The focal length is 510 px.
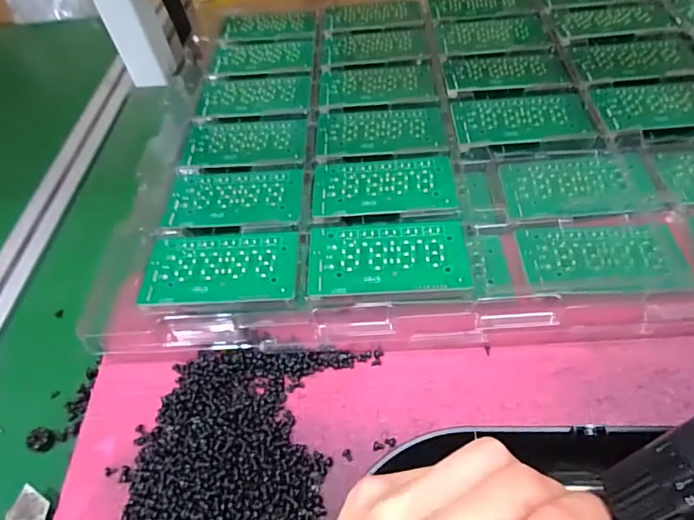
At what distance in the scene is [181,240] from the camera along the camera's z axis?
37.5 cm

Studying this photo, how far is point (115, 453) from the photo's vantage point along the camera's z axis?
310 mm

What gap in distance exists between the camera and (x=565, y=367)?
31.0 cm

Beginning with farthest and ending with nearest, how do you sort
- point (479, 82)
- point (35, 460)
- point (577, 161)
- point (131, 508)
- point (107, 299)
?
1. point (479, 82)
2. point (577, 161)
3. point (107, 299)
4. point (35, 460)
5. point (131, 508)

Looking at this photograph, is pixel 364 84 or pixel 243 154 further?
pixel 364 84

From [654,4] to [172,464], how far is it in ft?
1.940

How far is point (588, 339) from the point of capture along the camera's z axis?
319mm

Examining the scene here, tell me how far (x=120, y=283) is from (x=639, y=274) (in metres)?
0.359

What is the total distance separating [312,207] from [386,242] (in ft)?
0.220

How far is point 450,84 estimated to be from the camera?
45.9 centimetres

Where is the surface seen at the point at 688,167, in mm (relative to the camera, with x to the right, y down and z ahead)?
(259, -70, 386)

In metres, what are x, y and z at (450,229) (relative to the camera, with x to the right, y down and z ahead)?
(0.072, -0.021, 0.356)

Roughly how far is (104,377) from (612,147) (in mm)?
408

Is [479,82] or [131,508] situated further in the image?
[479,82]

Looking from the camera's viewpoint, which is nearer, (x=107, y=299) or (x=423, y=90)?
(x=107, y=299)

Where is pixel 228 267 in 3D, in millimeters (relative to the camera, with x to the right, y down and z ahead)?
(-83, 5, 354)

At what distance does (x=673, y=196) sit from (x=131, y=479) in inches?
15.95

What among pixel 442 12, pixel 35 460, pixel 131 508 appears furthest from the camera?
pixel 442 12

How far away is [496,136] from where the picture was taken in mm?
412

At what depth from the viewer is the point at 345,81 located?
1.587ft

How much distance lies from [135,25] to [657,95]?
0.484 meters

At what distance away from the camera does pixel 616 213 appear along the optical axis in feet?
1.189

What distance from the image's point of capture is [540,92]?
1.444 feet
